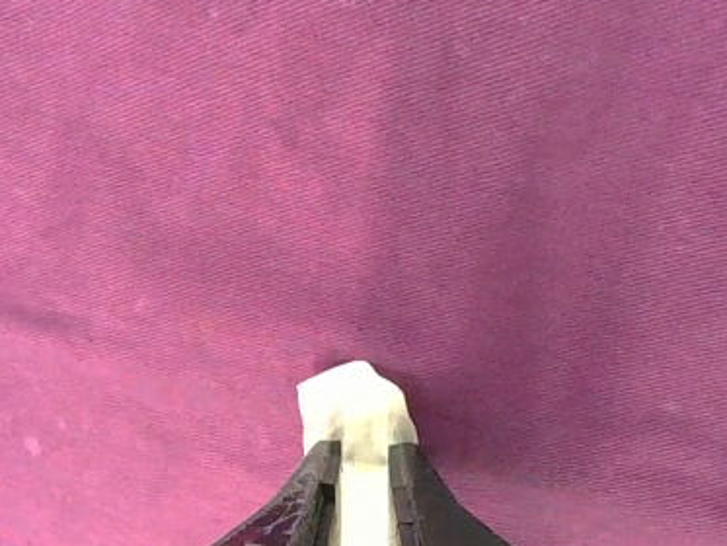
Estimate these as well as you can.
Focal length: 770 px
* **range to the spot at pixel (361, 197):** 5.2 inches
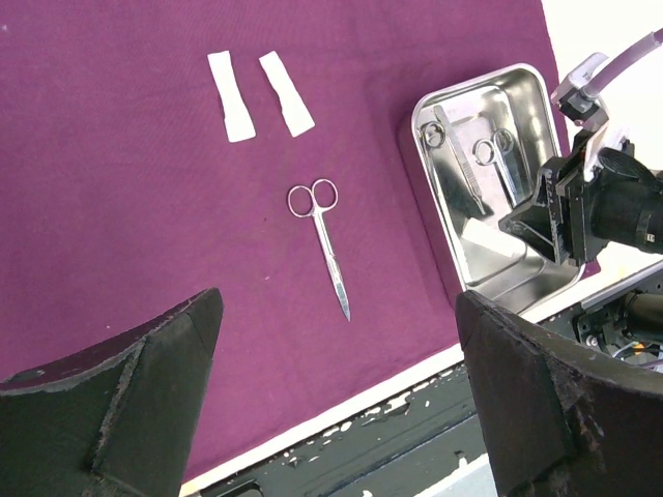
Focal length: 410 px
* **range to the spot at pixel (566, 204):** 12.3 inches
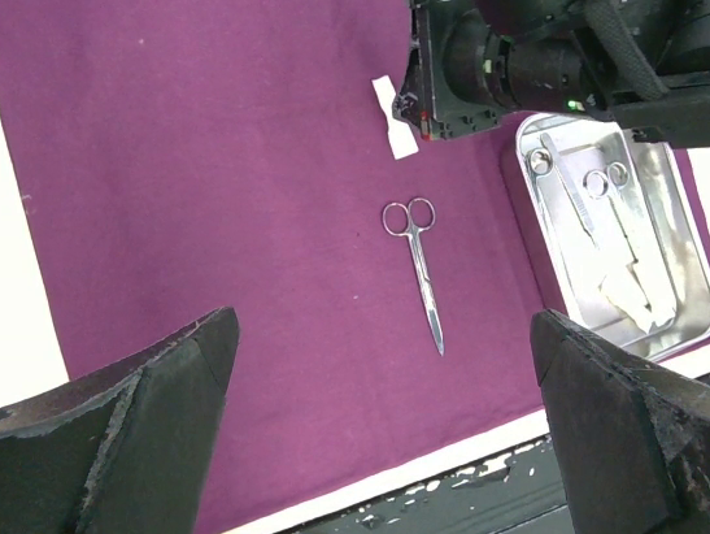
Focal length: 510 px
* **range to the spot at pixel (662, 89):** 7.7 inches
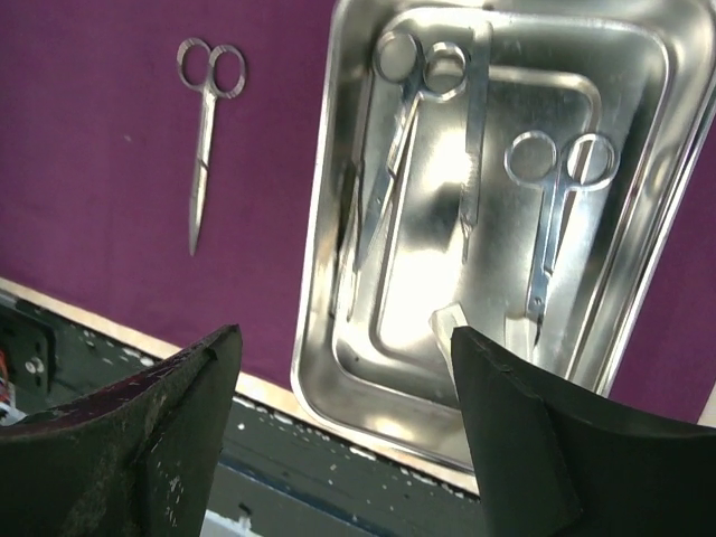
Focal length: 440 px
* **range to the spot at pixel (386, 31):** 9.1 inches
